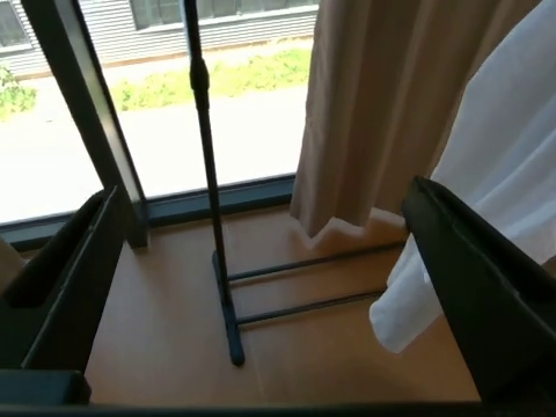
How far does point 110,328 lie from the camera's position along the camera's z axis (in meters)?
1.157

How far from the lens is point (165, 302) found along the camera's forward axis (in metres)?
1.224

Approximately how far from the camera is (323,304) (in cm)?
124.6

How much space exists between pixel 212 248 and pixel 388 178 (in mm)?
671

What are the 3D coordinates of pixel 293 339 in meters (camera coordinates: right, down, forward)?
(0.046, 0.407, 1.173)

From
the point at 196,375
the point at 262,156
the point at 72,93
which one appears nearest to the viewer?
the point at 72,93

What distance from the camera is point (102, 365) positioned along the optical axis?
1.082m

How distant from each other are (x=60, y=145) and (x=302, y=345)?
0.992 metres

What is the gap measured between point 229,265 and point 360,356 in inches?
20.17

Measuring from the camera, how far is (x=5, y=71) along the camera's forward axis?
3.027 feet

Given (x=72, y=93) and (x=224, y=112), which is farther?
(x=224, y=112)

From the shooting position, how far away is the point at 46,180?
121.8 centimetres

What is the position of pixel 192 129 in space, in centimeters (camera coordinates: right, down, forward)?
(-28.8, -26.7, 125.0)

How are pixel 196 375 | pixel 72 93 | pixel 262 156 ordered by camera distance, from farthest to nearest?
pixel 262 156 > pixel 196 375 > pixel 72 93

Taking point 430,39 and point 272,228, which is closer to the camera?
point 430,39

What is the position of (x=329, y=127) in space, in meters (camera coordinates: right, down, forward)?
(0.136, -0.216, 1.034)

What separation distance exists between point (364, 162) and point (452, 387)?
692 millimetres

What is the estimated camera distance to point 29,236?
127.7 cm

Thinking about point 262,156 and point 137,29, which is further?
point 262,156

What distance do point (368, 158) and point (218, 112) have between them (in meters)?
0.499

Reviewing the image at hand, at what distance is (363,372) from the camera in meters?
1.125

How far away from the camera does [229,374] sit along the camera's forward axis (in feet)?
3.584

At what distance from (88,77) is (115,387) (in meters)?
0.861
